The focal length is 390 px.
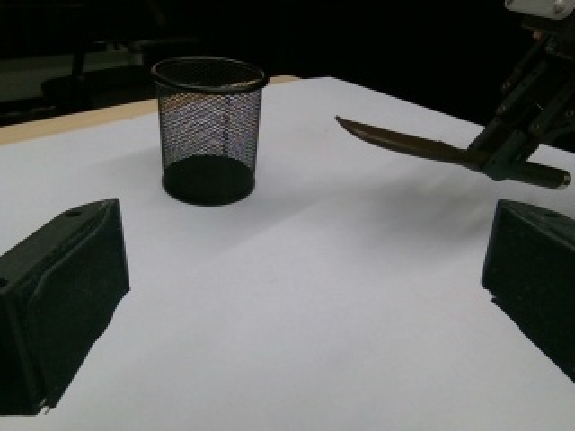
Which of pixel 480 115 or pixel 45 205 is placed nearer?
pixel 45 205

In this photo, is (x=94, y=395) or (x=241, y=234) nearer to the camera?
(x=94, y=395)

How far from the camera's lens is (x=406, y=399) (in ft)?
0.655

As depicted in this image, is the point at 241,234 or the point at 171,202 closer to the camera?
the point at 241,234

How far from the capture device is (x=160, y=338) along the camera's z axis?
212 millimetres

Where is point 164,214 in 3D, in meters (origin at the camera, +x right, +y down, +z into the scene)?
(-0.098, -0.001, 0.306)

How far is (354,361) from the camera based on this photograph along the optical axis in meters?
0.215

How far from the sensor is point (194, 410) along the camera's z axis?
0.597 ft

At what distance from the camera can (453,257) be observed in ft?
0.995

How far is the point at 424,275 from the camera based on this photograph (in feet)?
0.926

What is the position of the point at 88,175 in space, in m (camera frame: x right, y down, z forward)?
(-0.176, -0.036, 0.341)

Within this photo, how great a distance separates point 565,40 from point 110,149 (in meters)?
0.398

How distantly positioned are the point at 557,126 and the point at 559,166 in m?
0.234

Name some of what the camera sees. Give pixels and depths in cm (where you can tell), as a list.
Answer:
- mesh cup [209, 126]
- comb [403, 146]: 28.6 cm

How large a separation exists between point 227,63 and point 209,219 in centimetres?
13.6

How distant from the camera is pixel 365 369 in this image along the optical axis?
21.2 centimetres

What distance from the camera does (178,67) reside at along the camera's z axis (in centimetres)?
31.6

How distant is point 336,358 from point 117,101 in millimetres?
1061
